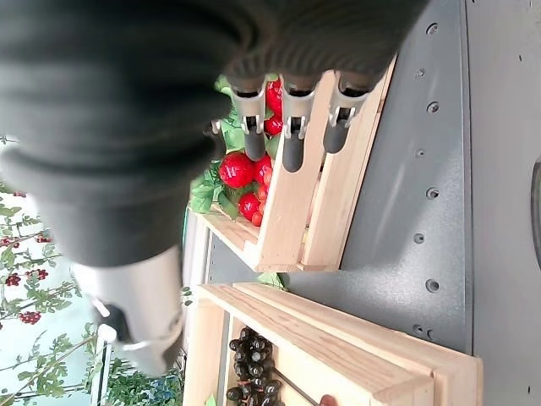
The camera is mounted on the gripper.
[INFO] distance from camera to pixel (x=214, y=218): 466 mm
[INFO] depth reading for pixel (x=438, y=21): 300 mm
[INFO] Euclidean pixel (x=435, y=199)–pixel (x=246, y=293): 276 mm
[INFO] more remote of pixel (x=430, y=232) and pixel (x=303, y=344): pixel (x=430, y=232)
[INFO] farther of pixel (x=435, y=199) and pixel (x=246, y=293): pixel (x=246, y=293)
